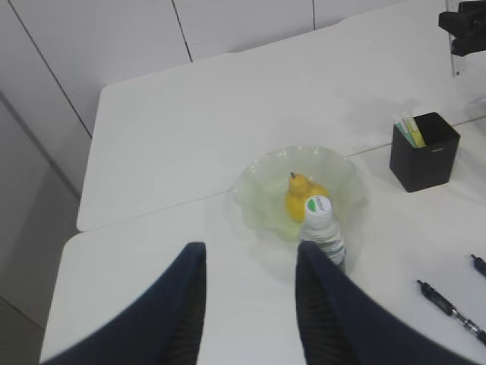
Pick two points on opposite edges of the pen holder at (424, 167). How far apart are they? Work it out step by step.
Real span ≈ 11.6 cm
Opposite edges: (390, 160), (458, 142)
Span in pixels = sqrt((458 - 390)^2 + (160 - 142)^2) = 70 px
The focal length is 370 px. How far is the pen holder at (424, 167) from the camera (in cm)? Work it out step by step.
Distance from the camera = focal length * real span / span in pixels = 370 * 11.6 / 70 = 61.3 cm
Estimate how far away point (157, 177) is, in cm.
81.3
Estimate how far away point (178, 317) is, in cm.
7.8
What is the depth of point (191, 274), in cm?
9.5
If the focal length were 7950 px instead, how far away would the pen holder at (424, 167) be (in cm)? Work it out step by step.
Distance from the camera = focal length * real span / span in pixels = 7950 * 11.6 / 70 = 1317.4 cm
